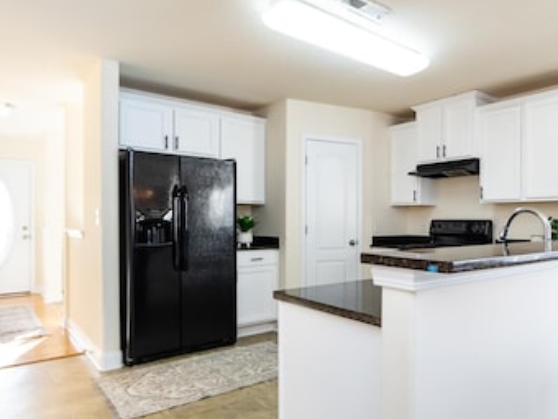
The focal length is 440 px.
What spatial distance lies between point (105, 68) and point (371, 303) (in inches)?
122

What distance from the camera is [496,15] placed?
240 centimetres

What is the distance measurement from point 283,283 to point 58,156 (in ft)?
13.1

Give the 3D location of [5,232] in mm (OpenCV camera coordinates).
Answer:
(-3852, 344, 7430)

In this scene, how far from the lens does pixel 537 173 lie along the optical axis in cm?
338

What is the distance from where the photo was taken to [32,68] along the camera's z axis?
4036 mm

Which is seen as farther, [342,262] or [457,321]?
[342,262]

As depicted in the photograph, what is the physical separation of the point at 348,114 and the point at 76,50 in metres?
2.61

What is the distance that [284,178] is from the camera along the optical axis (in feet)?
15.0

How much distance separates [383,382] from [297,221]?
340 centimetres

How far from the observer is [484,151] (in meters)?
3.83

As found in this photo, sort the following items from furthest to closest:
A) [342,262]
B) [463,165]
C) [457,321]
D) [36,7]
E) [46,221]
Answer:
1. [46,221]
2. [342,262]
3. [463,165]
4. [36,7]
5. [457,321]

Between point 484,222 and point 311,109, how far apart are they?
2.17 meters

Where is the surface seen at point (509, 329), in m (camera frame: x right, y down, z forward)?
(0.79, 0.41, 1.37)

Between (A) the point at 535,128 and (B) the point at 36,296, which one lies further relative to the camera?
(B) the point at 36,296

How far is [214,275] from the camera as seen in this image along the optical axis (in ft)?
13.4

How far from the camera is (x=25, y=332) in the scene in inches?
201

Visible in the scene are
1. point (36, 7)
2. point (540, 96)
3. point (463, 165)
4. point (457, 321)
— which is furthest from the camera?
point (463, 165)

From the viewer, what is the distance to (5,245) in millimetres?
7429

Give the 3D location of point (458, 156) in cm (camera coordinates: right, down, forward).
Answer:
(178, -52, 406)

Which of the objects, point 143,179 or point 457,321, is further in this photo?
point 143,179

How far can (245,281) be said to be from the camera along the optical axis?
4475mm

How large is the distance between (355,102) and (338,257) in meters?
1.69
